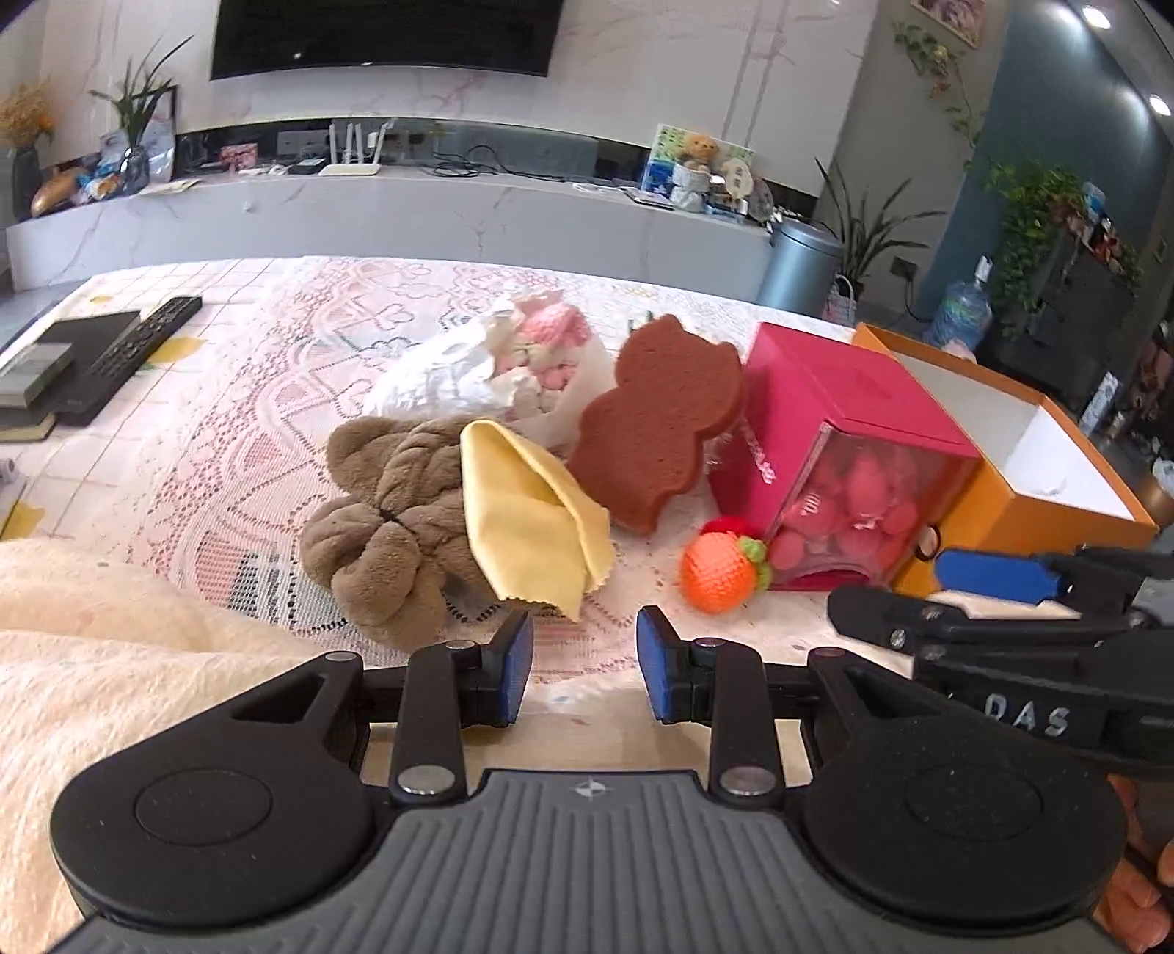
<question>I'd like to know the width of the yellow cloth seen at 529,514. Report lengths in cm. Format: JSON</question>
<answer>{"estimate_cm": 8.0}</answer>
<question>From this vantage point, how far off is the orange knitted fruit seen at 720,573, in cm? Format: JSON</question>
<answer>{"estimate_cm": 28.0}</answer>
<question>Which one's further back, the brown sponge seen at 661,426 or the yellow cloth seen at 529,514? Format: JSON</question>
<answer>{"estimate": "brown sponge"}</answer>
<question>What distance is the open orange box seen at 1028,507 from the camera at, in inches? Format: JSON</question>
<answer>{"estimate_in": 10.0}</answer>
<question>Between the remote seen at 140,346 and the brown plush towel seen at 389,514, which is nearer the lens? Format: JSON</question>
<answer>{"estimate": "brown plush towel"}</answer>
